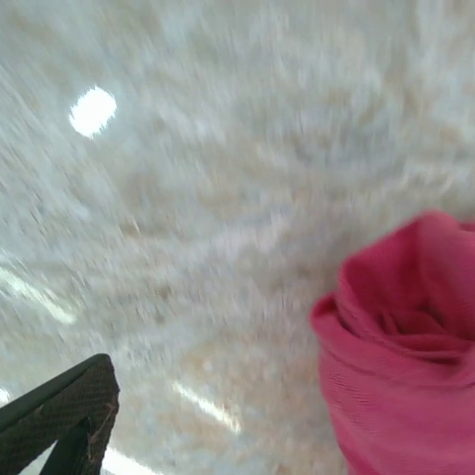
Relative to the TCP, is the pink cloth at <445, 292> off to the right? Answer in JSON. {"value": true}
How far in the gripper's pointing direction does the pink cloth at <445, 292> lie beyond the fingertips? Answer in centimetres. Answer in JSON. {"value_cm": 9.8}
